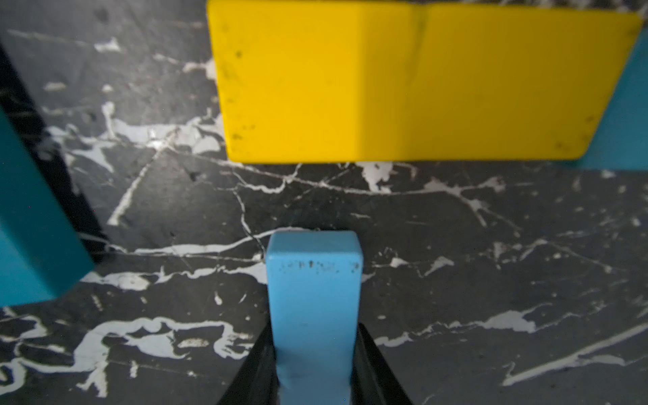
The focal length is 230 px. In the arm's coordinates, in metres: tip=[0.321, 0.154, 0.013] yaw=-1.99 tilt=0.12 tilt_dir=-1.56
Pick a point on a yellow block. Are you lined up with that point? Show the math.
Yellow block: pixel (403, 80)
Where the gripper would land: (317, 334)
Gap right in the image: about 0.016 m
Gap up in the image: about 0.088 m
Image right, in the arm's axes = (cos(yaw), sin(yaw)) = (cos(-1.99), sin(-1.99)) = (-0.407, -0.913)
Image up, in the arm's axes = (-sin(yaw), cos(yaw)) = (0.913, -0.407)
Move = gap right * image right + gap up * image up = 0.016 * (-0.407, -0.913) + 0.088 * (0.913, -0.407) = (0.074, -0.050) m
New position = tip + move = (0.321, 0.154) + (0.074, -0.050) = (0.395, 0.104) m
Distance to move = sqrt(0.074^2 + (-0.050)^2) = 0.089 m
Lined up (within 0.02 m)? 0.089 >= 0.02, so no
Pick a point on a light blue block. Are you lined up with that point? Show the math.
Light blue block: pixel (313, 298)
Where the gripper would land: (317, 334)
Gap right in the image: about -0.003 m
Gap up in the image: about 0.033 m
Image right, in the arm's axes = (cos(yaw), sin(yaw)) = (cos(-1.99), sin(-1.99)) = (-0.407, -0.913)
Image up, in the arm's axes = (-sin(yaw), cos(yaw)) = (0.913, -0.407)
Move = gap right * image right + gap up * image up = -0.003 * (-0.407, -0.913) + 0.033 * (0.913, -0.407) = (0.031, -0.011) m
New position = tip + move = (0.321, 0.154) + (0.031, -0.011) = (0.352, 0.143) m
Distance to move = sqrt(0.031^2 + (-0.011)^2) = 0.033 m
Lined up (within 0.02 m)? 0.033 >= 0.02, so no
